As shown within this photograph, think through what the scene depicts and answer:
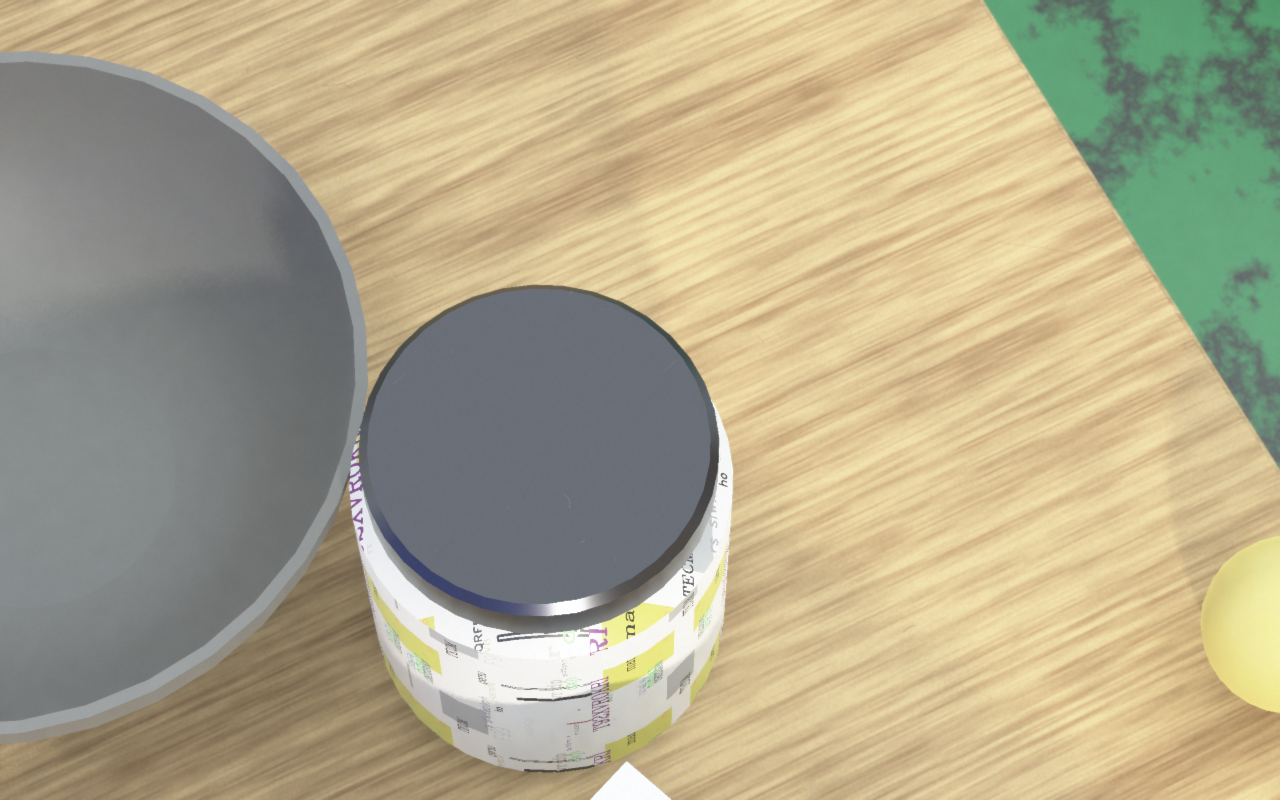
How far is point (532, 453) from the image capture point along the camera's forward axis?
712 millimetres

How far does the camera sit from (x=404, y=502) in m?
0.71

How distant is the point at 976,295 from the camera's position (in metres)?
0.85

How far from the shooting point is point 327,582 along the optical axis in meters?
0.81

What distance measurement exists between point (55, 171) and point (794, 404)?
197mm

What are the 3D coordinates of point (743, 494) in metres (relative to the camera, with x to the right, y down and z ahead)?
(0.026, 0.024, 0.825)

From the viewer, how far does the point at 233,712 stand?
31.54 inches

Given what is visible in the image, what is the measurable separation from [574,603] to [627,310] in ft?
0.23

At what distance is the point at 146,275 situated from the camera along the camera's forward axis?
0.83m

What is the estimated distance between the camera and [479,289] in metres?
0.85

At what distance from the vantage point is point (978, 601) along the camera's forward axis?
81.3cm

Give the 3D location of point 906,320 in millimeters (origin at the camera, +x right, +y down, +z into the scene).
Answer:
(69, -21, 845)

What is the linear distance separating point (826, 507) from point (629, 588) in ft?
0.43

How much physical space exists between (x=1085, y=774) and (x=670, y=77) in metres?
0.22

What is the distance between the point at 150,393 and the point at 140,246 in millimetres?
38

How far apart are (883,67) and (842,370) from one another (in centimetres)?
9.0

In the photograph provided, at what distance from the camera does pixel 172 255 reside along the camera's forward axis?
831 mm

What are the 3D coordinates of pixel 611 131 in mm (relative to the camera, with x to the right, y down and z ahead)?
(-8, -71, 867)
